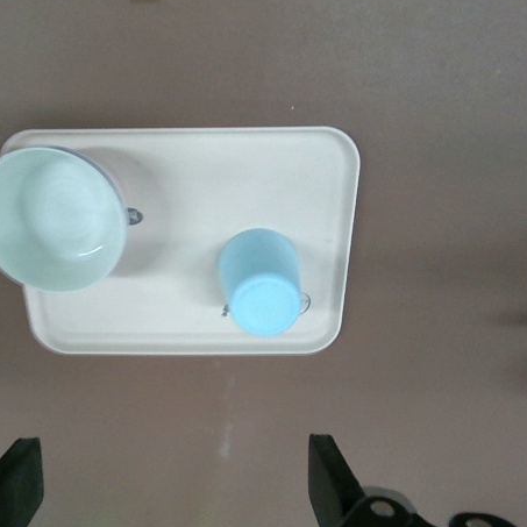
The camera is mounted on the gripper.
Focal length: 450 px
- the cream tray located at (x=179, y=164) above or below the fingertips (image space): above
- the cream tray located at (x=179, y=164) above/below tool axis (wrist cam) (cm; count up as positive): 14
